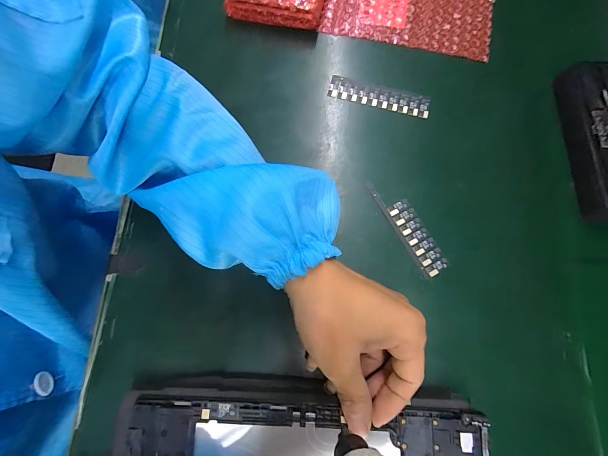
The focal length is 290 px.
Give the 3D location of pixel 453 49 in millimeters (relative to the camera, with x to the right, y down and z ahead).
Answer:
(155, -184, 304)

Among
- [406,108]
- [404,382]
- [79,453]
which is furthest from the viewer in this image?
[406,108]

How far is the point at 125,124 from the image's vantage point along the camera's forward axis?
0.216m

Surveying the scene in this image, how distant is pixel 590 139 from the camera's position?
26.6 centimetres

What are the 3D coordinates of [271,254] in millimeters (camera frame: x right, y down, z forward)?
(-19, 15, 173)

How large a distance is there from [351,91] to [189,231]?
21.0cm

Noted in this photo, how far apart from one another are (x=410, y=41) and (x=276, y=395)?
13.95 inches

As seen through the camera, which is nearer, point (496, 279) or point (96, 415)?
point (96, 415)

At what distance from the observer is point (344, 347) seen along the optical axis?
0.175 m

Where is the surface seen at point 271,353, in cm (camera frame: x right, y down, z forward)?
(-2.7, 10.6, 24.8)

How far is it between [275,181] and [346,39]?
0.225 meters

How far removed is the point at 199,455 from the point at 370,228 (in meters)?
0.221

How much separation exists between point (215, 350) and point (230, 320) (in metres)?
0.026

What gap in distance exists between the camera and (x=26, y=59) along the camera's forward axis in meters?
0.157

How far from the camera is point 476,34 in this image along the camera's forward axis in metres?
0.309

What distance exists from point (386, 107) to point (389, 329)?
0.216 m

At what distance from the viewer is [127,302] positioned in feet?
0.811

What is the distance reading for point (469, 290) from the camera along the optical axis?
258 mm

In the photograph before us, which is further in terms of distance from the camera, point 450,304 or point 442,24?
point 442,24

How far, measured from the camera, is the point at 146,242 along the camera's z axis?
0.255 m

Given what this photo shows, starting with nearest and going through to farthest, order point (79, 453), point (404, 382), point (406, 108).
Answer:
point (404, 382) < point (79, 453) < point (406, 108)

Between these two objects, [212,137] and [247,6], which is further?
[247,6]

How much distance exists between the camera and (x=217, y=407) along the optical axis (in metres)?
0.204
